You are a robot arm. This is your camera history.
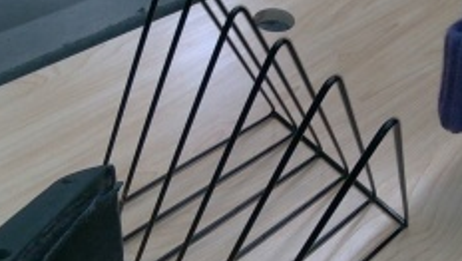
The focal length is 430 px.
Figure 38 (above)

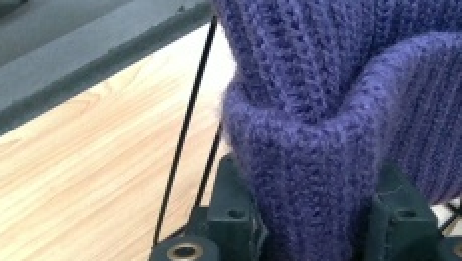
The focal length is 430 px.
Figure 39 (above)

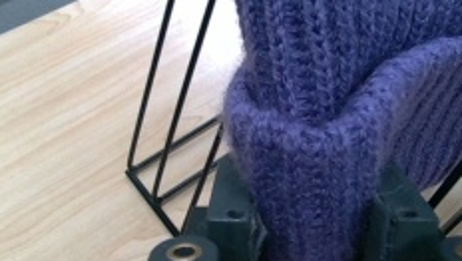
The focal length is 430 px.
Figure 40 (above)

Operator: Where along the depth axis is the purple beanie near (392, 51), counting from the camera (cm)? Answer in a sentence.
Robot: From where the picture was taken, the purple beanie near (392, 51) is about 7.7cm away.
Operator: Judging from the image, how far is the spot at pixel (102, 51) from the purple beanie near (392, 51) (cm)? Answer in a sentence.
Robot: The direct distance between the spot at pixel (102, 51) and the purple beanie near (392, 51) works out to 31.8cm.
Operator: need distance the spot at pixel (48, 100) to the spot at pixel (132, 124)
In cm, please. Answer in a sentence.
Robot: Between the spot at pixel (48, 100) and the spot at pixel (132, 124), the distance is 7.0cm.
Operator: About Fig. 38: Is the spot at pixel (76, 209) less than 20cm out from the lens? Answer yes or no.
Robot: Yes.
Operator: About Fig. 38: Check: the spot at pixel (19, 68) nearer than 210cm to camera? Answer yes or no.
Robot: Yes.
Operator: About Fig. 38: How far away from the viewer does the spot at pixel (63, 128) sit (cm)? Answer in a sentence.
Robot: The range from the camera to the spot at pixel (63, 128) is 40.0cm.
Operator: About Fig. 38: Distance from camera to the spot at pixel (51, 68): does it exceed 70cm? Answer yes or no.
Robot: No.
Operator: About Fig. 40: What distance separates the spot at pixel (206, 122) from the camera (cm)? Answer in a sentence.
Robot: The range from the camera to the spot at pixel (206, 122) is 30.4cm.
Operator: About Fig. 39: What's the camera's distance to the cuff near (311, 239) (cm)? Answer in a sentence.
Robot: The camera is separated from the cuff near (311, 239) by 7.7cm.
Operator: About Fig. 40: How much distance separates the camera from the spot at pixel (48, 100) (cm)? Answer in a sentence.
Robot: From the lens, the spot at pixel (48, 100) is about 33.0cm away.
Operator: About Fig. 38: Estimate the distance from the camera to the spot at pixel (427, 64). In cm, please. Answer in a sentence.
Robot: Relative to the camera, the spot at pixel (427, 64) sits at a depth of 46.2cm.
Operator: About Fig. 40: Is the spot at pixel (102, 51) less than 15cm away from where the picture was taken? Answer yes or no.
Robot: No.
